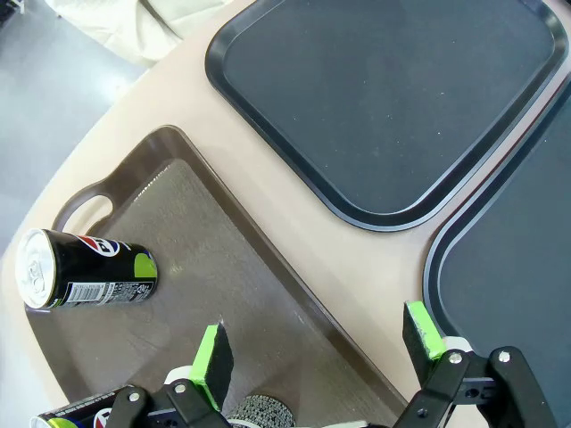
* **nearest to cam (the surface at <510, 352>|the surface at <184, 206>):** surface at <510, 352>
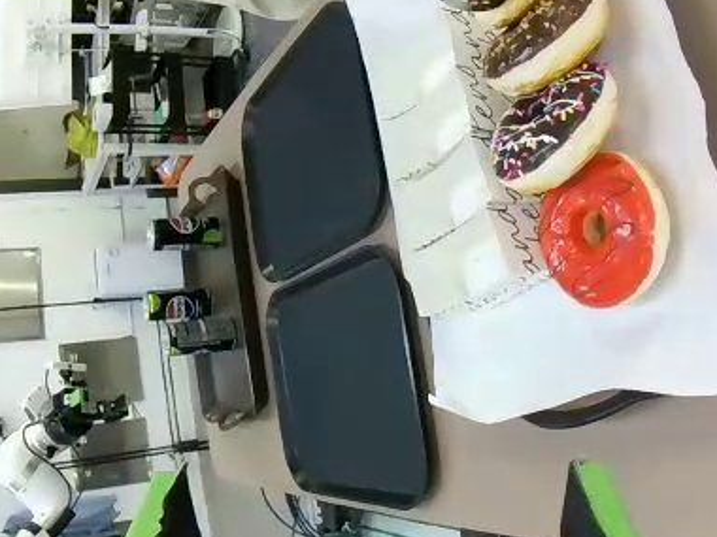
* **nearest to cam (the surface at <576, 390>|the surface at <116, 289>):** surface at <576, 390>
